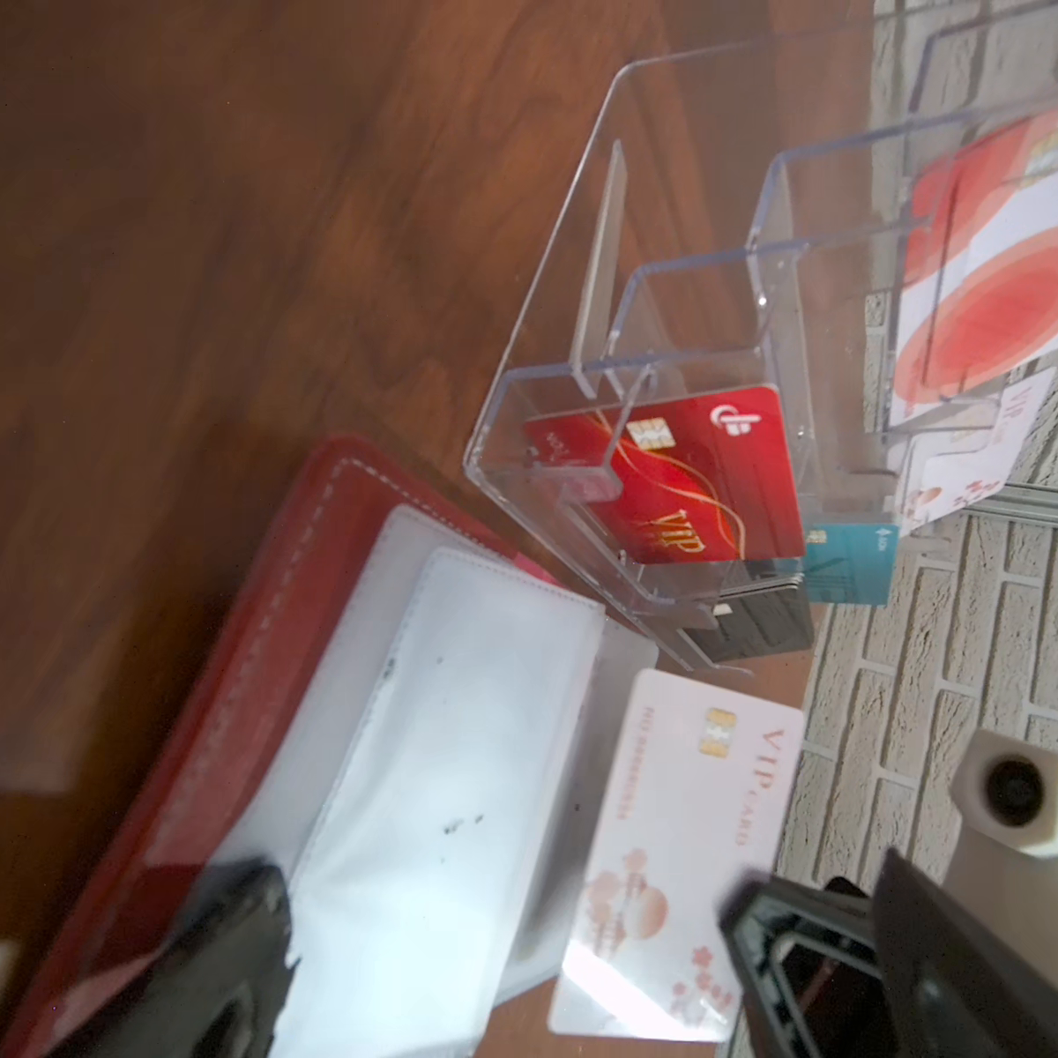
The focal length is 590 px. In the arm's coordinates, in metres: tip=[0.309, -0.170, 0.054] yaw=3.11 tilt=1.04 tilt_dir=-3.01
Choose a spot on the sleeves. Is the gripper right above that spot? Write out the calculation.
Sleeves: at (467, 732)
Where the gripper would land: (434, 819)
Offset right in the image ~ 0.010 m
Offset up in the image ~ 0.012 m
Image right, in the arm's axes = (cos(yaw), sin(yaw)) = (cos(3.11), sin(3.11)) = (-1.000, 0.032)
Image up, in the arm's axes = (-sin(yaw), cos(yaw)) = (-0.032, -1.000)
Move = offset right * image right + offset up * image up = 0.010 * (-1.000, 0.032) + 0.012 * (-0.032, -1.000) = (-0.010, -0.012) m
Goal = tip + move = (0.309, -0.170) + (-0.010, -0.012) = (0.299, -0.182) m
Length of the move = sqrt((-0.010)**2 + (-0.012)**2) = 0.016 m
Lined up (within 0.02 m)? 0.016 < 0.02, so yes
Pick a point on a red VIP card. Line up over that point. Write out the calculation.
Red VIP card: at (667, 485)
Where the gripper would land: (434, 819)
Offset right in the image ~ 0.074 m
Offset up in the image ~ 0.045 m
Image right, in the arm's axes = (cos(yaw), sin(yaw)) = (cos(3.11), sin(3.11)) = (-1.000, 0.032)
Image up, in the arm's axes = (-sin(yaw), cos(yaw)) = (-0.032, -1.000)
Move = offset right * image right + offset up * image up = 0.074 * (-1.000, 0.032) + 0.045 * (-0.032, -1.000) = (-0.075, -0.043) m
Goal = tip + move = (0.309, -0.170) + (-0.075, -0.043) = (0.234, -0.213) m
Length of the move = sqrt((-0.075)**2 + (-0.043)**2) = 0.086 m
Lined up already (within 0.02 m)? 0.086 >= 0.02, so no
